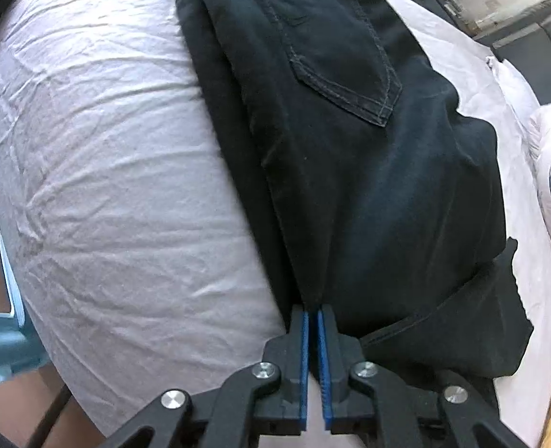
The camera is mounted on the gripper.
<question>what depth is pixel (111, 232) at
Tell me briefly.</question>
<answer>Estimated at 10.0 centimetres.</answer>
<question>Can you estimate how far pixel (401, 322) is from pixel (543, 253)? Tell me briefly.</question>
<answer>~70.6 centimetres</answer>
<question>In this picture, how far from the camera is pixel (356, 27)? Tell me briefly.</question>
<answer>Somewhere near 19.4 centimetres.</answer>
<question>How far off is pixel (401, 322) from whoever took this picture? Answer in a sentence.</question>
<answer>It's roughly 12.1 centimetres from the lens.</answer>
